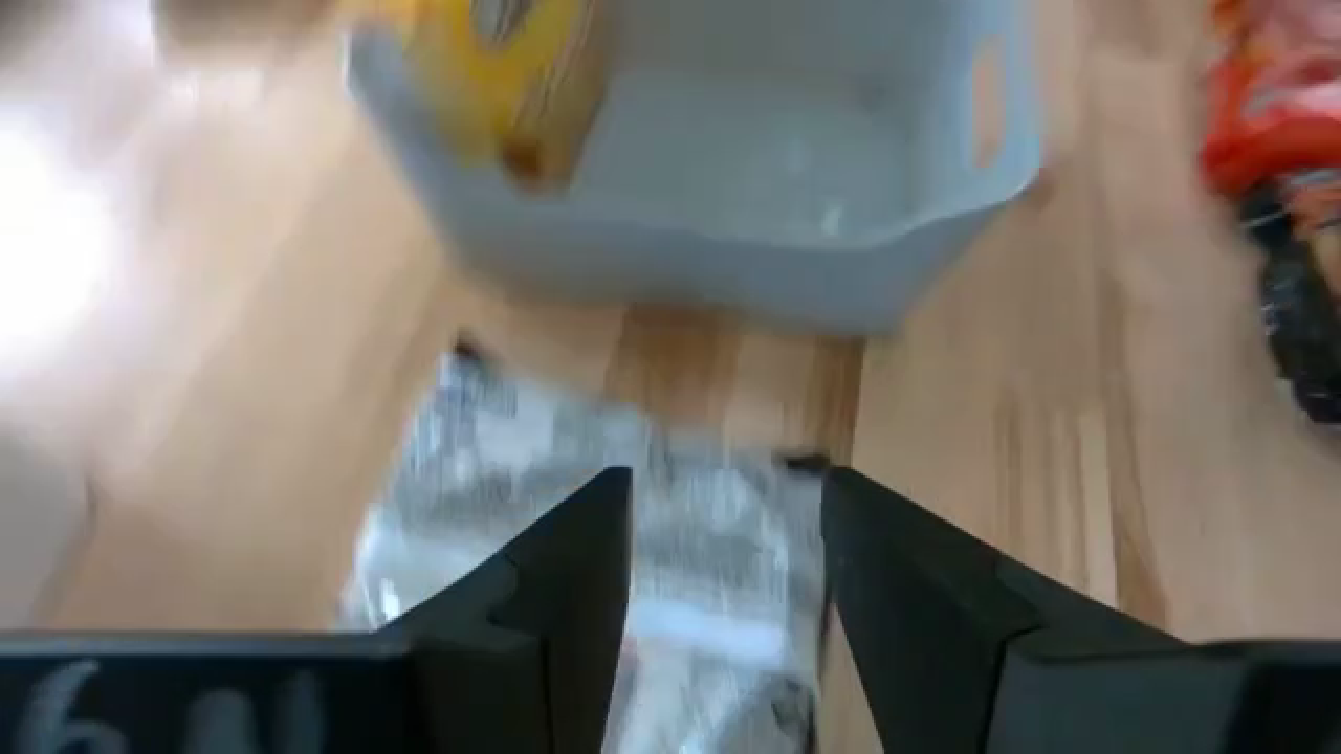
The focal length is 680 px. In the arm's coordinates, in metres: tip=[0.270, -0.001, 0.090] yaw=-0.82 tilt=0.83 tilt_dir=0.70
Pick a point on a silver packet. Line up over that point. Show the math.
Silver packet: at (702, 549)
Spot straight below the gripper: (697, 593)
Error right in the image ≈ 0.001 m
Error up in the image ≈ 0.011 m
Image right, in the arm's axes = (cos(yaw), sin(yaw)) = (cos(-0.82), sin(-0.82)) = (0.682, -0.731)
Image up, in the arm's axes = (-sin(yaw), cos(yaw)) = (0.731, 0.682)
Move = error right * image right + error up * image up = 0.001 * (0.682, -0.731) + 0.011 * (0.731, 0.682) = (0.009, 0.007) m
Target = tip + move = (0.270, -0.001) + (0.009, 0.007) = (0.279, 0.006) m
Length of the move = sqrt(0.009^2 + 0.007^2) = 0.011 m
Lined up to begin with (within 0.02 m)? 0.011 < 0.02, so yes
